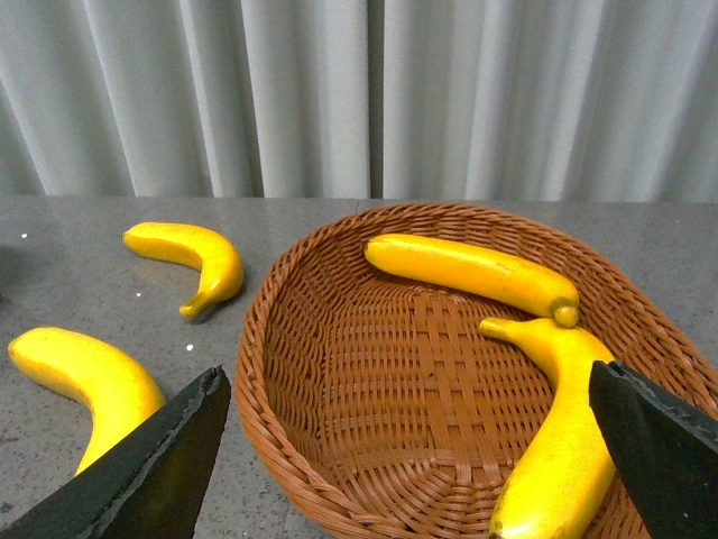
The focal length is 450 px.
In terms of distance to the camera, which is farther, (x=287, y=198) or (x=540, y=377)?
(x=287, y=198)

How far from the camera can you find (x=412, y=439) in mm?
267

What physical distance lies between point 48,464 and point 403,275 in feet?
0.937

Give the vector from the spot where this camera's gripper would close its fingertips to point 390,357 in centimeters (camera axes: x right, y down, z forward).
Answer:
(1.5, 3.8, 23.0)

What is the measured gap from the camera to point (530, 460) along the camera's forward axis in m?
0.217

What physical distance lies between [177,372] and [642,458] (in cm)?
31.7

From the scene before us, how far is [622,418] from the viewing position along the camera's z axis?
9.4cm

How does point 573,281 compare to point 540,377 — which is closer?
point 540,377

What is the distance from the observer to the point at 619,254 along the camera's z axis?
0.497m

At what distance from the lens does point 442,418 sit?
282 mm

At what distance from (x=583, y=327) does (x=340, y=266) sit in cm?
20.1

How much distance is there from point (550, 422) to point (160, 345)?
29.3 cm

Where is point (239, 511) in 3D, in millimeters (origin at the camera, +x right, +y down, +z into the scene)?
(-66, 130, 243)

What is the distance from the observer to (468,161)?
2.106 feet

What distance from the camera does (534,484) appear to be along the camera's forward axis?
0.666 feet

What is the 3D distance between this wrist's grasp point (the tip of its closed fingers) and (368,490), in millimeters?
165

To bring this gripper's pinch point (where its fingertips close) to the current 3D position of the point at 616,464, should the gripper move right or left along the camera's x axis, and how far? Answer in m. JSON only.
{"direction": "right", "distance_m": 0.047}

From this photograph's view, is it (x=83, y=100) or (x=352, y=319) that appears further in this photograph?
(x=83, y=100)

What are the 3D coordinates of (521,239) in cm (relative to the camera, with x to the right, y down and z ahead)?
(14.4, -3.1, 39.8)

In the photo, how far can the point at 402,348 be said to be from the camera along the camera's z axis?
340 mm

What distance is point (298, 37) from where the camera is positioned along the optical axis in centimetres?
57.8

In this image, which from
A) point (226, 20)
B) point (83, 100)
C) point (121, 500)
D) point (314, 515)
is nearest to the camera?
point (121, 500)

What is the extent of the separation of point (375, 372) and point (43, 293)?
34.6 cm

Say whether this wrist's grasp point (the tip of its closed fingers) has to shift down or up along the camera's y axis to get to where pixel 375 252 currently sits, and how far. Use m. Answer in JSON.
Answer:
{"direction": "up", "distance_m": 0.043}

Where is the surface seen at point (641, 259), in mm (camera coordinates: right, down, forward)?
(307, -16, 484)

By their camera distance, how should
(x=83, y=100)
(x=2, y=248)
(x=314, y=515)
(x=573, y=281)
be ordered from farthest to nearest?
(x=83, y=100) > (x=2, y=248) > (x=573, y=281) > (x=314, y=515)
